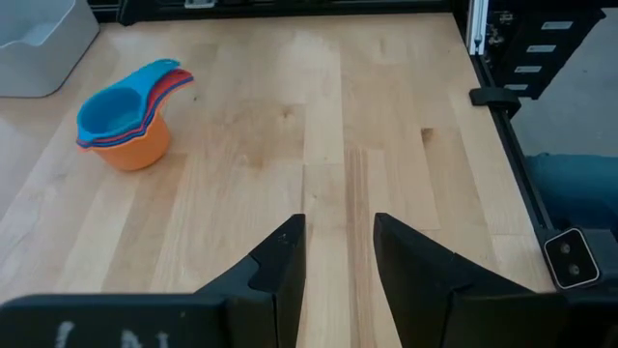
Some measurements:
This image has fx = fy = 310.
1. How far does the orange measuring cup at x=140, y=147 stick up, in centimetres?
6.1 centimeters
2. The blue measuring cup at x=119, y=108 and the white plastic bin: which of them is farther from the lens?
the white plastic bin
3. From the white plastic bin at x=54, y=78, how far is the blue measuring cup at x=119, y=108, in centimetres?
17.9 centimeters
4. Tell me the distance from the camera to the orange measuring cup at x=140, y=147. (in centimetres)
33.6 centimeters
